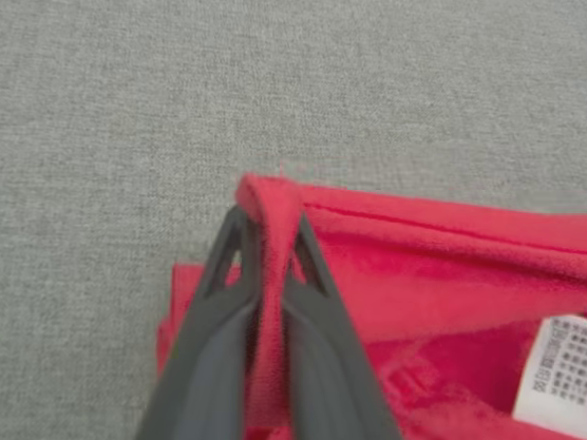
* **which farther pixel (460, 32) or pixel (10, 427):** pixel (460, 32)
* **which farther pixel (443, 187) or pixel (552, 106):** pixel (552, 106)
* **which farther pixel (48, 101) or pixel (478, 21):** pixel (478, 21)
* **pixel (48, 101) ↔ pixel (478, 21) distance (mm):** 194
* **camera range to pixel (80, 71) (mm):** 180
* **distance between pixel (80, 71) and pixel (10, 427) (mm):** 117
